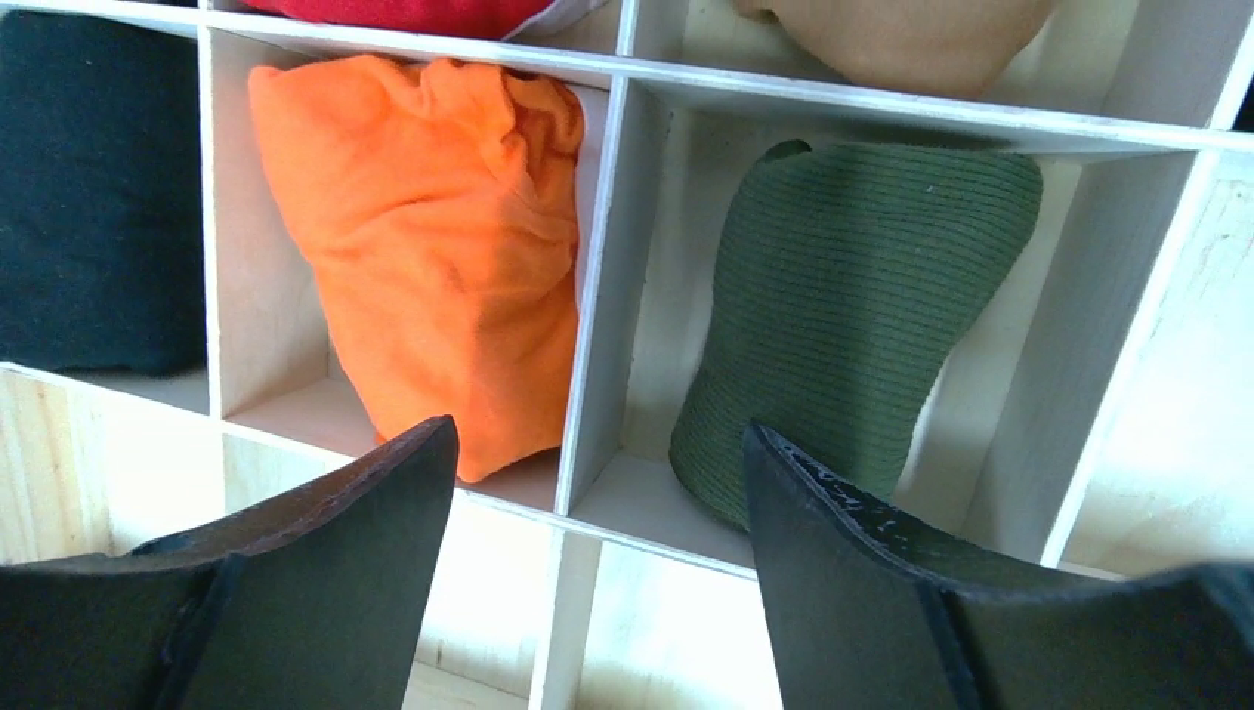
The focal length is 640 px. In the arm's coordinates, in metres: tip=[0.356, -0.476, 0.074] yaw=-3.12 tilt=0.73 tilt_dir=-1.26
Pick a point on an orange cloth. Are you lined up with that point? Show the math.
Orange cloth: pixel (420, 154)
Spot straight below the gripper: (648, 385)
Error right in the image ≈ -0.049 m
Error up in the image ≈ 0.064 m
Image right, in the arm's axes = (cos(yaw), sin(yaw)) = (cos(-3.12), sin(-3.12)) = (-1.000, -0.022)
Image up, in the arm's axes = (-sin(yaw), cos(yaw)) = (0.022, -1.000)
Move = error right · image right + error up · image up = -0.049 · (-1.000, -0.022) + 0.064 · (0.022, -1.000) = (0.050, -0.063) m
Goal = tip + move = (0.356, -0.476) + (0.050, -0.063) = (0.406, -0.539) m
Distance to move = √(0.050² + (-0.063)²) = 0.080 m
Lined up (within 0.02 m)? 0.080 ≥ 0.02, so no
